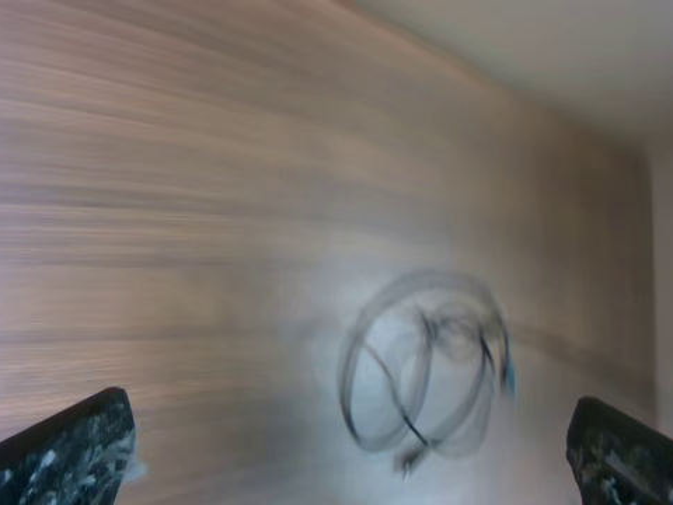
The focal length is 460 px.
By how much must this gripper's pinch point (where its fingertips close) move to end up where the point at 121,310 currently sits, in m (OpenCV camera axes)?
(-0.157, 0.008, 0.236)

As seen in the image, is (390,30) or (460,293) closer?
(390,30)

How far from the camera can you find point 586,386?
69.9cm

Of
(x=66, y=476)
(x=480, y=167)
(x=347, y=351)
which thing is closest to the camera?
(x=66, y=476)

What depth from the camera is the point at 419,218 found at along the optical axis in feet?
1.66

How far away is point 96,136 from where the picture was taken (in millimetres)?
329

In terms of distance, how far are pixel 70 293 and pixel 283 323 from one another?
0.16m

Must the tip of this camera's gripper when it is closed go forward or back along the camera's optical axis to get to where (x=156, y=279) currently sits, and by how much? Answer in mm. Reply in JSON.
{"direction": "forward", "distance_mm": 251}

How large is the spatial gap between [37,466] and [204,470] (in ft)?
1.06

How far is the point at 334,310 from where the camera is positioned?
0.43 m

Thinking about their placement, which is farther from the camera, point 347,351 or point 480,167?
point 480,167

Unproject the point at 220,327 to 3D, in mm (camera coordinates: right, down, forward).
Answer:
(-93, 60, 371)

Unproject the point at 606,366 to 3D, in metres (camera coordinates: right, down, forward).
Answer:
(0.454, 0.192, 0.739)

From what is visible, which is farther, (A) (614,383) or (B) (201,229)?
(A) (614,383)

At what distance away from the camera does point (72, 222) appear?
31.8 centimetres

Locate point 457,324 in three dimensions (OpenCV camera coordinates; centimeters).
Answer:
(14.4, 8.5, 53.3)

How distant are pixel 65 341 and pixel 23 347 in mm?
23

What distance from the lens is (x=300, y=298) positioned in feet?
1.36

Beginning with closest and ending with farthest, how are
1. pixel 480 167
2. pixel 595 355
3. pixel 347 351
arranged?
pixel 347 351, pixel 480 167, pixel 595 355

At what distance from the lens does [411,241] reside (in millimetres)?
498

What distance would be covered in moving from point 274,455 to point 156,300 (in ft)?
0.55

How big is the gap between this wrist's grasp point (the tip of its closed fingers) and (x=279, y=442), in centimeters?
33.1

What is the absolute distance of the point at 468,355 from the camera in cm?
54.1

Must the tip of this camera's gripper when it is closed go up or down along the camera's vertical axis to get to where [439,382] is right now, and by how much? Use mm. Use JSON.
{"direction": "down", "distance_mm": 113}

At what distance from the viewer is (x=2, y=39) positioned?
301 millimetres

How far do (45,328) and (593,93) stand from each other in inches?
30.63

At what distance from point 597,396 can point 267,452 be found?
0.59 m
